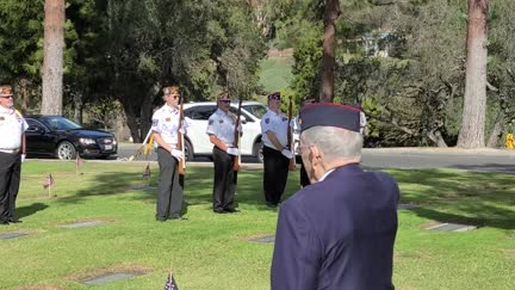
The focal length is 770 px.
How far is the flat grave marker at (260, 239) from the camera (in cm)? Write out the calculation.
Opposite edges: (249, 240), (274, 238)
Physical span across the line of sight ≈ 31.5 cm
Span in pixels = √((274 - 249)² + (240 - 238)²) = 25 px
Depth = focal length × physical span / span in pixels = 770 × 31.5 / 25 = 970.2 cm
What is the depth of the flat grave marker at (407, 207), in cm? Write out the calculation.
Opposite edges: (398, 206), (417, 206)
Physical span across the line of sight ≈ 30.7 cm
Span in pixels = 417 - 398 = 19 px
Depth = focal length × physical span / span in pixels = 770 × 30.7 / 19 = 1244.2 cm
